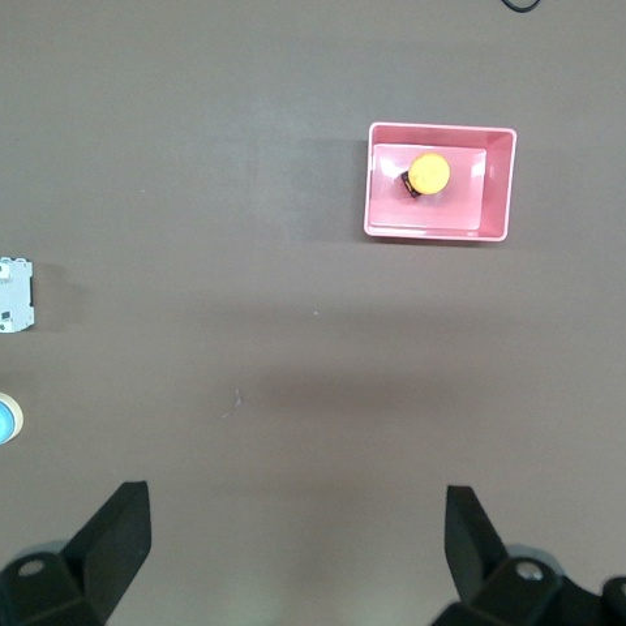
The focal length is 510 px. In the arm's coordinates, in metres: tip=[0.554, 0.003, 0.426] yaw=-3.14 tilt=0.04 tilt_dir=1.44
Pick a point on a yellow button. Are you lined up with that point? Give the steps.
Yellow button: at (429, 172)
Going straight down, the gripper lands at: (324, 310)
Gap right in the picture ≈ 0.103 m
Gap up in the picture ≈ 0.144 m
Picture right, in the arm's axes = (cos(yaw), sin(yaw)) = (cos(-3.14), sin(-3.14)) = (-1.000, -0.002)
Picture up, in the arm's axes = (-sin(yaw), cos(yaw)) = (0.002, -1.000)
Move = gap right × picture right + gap up × picture up = 0.103 × (-1.000, -0.002) + 0.144 × (0.002, -1.000) = (-0.103, -0.144) m
Goal = tip + move = (0.554, 0.003) + (-0.103, -0.144) = (0.451, -0.141) m
Distance to move = √((-0.103)² + (-0.144)²) = 0.177 m
Lined up (within 0.02 m)? 0.177 ≥ 0.02, so no
